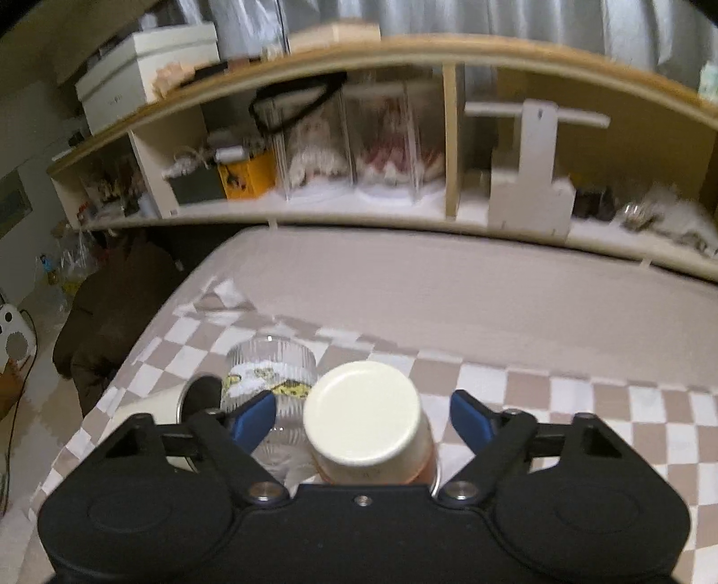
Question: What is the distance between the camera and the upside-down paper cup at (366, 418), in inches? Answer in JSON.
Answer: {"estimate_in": 5.6}

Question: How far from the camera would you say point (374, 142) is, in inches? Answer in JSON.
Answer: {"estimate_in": 22.1}

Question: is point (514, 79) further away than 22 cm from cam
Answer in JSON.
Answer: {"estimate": true}

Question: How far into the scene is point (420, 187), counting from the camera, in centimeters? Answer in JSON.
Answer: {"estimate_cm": 55.3}

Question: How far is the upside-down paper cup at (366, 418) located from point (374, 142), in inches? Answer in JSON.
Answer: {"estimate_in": 21.7}

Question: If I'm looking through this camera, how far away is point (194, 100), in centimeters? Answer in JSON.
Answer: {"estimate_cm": 46.8}

